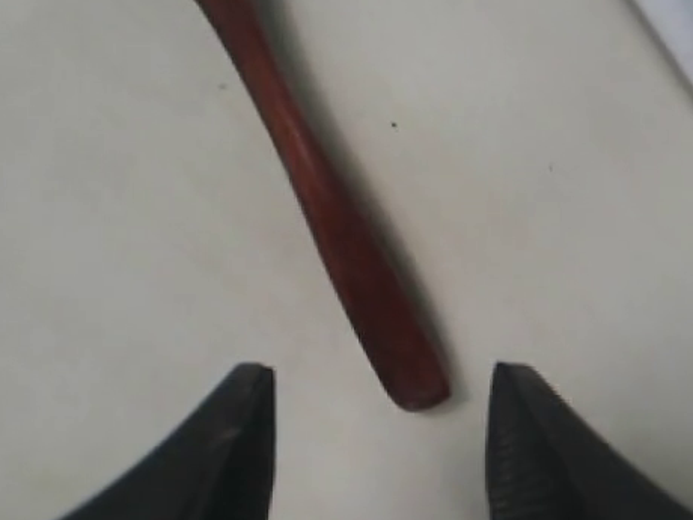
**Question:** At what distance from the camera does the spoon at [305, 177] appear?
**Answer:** 159 mm

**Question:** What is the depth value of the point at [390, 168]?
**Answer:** 165 mm

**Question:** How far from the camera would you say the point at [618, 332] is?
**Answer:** 178 mm

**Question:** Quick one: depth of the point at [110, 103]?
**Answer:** 160 mm

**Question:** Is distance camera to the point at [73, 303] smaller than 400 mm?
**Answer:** yes

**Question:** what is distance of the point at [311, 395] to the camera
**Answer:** 183 mm

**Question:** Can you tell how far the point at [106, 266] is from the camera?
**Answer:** 172 mm

